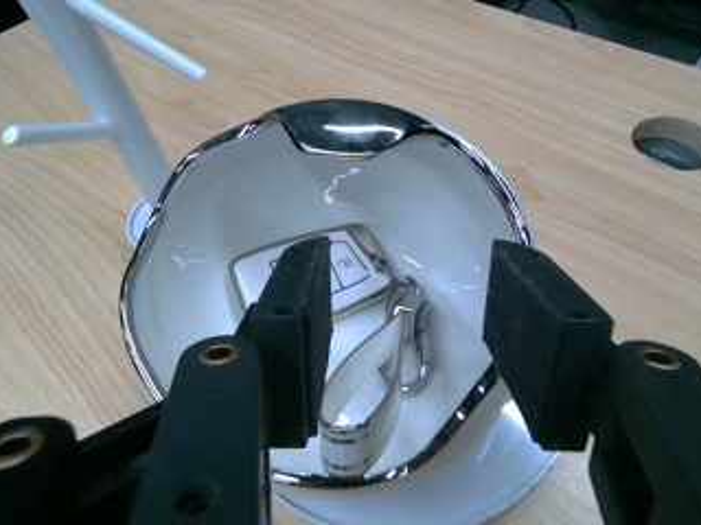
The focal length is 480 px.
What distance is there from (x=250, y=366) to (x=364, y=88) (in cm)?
31.7

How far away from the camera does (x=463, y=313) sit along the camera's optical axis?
17.7 cm

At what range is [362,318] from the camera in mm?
196

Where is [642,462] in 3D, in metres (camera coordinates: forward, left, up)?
(0.057, -0.036, -0.025)

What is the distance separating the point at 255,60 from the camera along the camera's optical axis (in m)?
0.387

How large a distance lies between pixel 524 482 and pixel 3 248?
1.035 ft

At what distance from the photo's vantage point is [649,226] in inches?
9.89

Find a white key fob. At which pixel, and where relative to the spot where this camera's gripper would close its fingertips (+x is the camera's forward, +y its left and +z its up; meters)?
[347, 267], offset (0.093, 0.015, 0.004)

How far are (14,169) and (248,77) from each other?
178mm

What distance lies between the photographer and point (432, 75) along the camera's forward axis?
0.350 m

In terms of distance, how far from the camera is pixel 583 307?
0.075 meters

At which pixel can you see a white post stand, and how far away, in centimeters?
(108, 90), 20.4 centimeters

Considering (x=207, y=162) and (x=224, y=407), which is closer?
(x=224, y=407)

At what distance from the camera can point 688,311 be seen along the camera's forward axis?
0.723 ft

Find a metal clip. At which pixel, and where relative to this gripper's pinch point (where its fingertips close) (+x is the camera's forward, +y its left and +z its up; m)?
(421, 322), offset (0.075, -0.014, -0.017)

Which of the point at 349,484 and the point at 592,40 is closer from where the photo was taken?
the point at 349,484

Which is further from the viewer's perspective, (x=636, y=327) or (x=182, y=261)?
(x=636, y=327)

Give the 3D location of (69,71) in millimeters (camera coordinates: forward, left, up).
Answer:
(194, 112, 77)

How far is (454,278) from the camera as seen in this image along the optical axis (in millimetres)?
183
